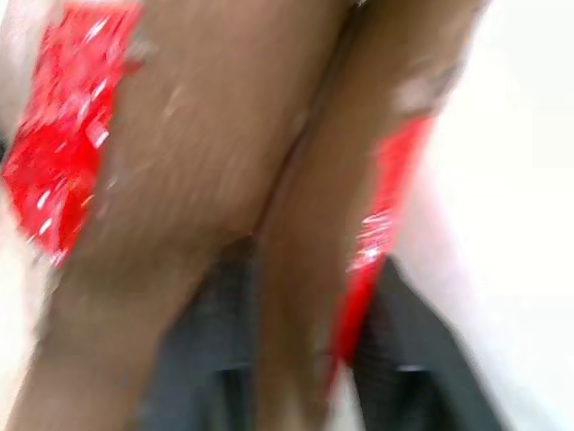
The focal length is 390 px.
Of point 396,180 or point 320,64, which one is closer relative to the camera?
point 396,180

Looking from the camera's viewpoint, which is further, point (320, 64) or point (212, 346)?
point (320, 64)

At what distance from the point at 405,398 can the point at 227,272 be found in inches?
1.43

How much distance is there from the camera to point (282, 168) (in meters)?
0.096

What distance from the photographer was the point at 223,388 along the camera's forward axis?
2.32 inches

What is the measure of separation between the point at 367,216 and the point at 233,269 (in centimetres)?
2.6

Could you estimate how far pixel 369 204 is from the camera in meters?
0.060

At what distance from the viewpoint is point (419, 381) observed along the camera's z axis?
6.1cm

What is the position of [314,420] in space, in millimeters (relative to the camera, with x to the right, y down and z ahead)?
(5, 39, 72)

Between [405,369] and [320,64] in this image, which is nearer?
[405,369]

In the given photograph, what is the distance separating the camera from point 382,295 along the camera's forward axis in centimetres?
6.5

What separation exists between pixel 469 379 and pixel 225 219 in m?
0.058

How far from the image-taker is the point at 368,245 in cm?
6.2

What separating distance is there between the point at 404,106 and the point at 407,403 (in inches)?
1.88

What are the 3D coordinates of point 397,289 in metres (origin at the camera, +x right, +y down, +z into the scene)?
(0.019, 0.013, 0.067)

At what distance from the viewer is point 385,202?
0.199ft

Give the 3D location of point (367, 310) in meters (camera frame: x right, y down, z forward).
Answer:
(0.014, 0.016, 0.065)

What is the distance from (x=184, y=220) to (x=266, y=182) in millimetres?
23

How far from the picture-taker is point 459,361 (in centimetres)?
6.3

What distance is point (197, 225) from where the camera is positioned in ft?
0.280

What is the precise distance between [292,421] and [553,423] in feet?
0.181
